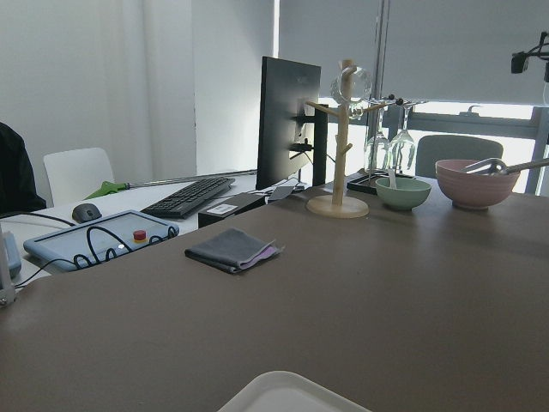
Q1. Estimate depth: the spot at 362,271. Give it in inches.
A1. approximately 25.6 inches

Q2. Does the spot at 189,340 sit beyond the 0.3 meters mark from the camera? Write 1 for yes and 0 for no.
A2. 1

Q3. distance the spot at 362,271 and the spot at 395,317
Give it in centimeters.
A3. approximately 13.2 centimeters

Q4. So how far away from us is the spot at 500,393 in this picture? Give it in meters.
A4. approximately 0.397 meters

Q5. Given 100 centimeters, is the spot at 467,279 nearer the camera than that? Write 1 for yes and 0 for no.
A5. 1

